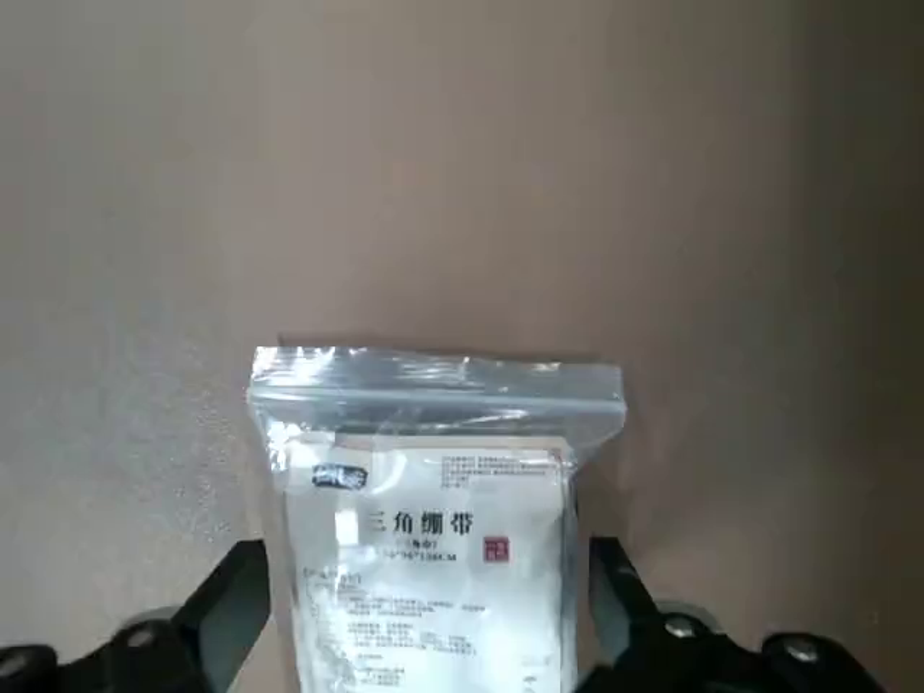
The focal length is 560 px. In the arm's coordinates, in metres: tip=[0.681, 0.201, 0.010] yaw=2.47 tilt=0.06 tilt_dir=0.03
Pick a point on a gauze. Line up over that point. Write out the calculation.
Gauze: at (435, 536)
Where the gripper would land: (433, 544)
Error right in the image ≈ 0.003 m
Error up in the image ≈ 0.012 m
Image right, in the arm's axes = (cos(yaw), sin(yaw)) = (cos(2.47), sin(2.47)) = (-0.783, 0.622)
Image up, in the arm's axes = (-sin(yaw), cos(yaw)) = (-0.622, -0.783)
Move = error right · image right + error up · image up = 0.003 · (-0.783, 0.622) + 0.012 · (-0.622, -0.783) = (-0.010, -0.008) m
Target = tip + move = (0.681, 0.201) + (-0.010, -0.008) = (0.671, 0.193) m
Length of the move = √((-0.010)² + (-0.008)²) = 0.013 m
Lined up before moving (within 0.02 m)? 0.013 < 0.02, so yes
